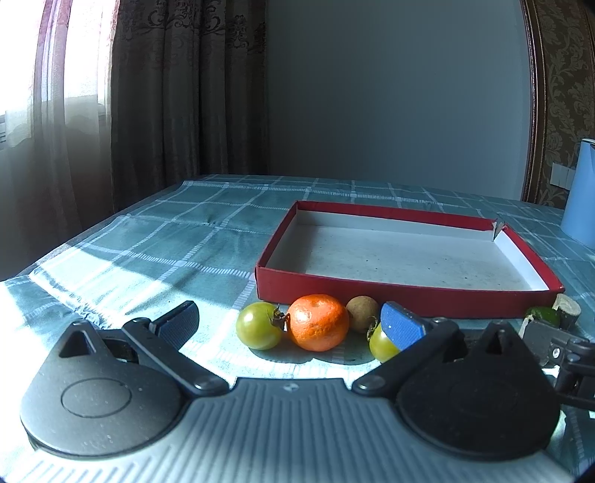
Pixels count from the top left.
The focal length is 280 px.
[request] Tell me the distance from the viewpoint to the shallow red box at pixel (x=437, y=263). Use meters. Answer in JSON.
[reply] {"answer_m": 0.288}
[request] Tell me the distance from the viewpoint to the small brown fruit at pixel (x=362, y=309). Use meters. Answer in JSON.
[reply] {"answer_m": 0.190}
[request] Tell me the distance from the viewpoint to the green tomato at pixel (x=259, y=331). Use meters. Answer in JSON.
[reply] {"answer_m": 0.173}
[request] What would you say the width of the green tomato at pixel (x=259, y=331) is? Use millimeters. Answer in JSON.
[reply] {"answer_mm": 32}
